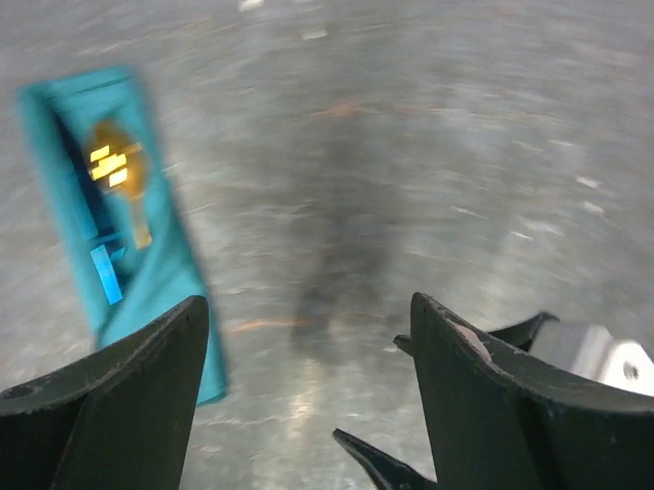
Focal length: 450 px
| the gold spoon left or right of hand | Left. |
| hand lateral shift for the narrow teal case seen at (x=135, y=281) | Left 12.2 centimeters. |
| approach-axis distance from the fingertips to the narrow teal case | 9.9 centimeters. |
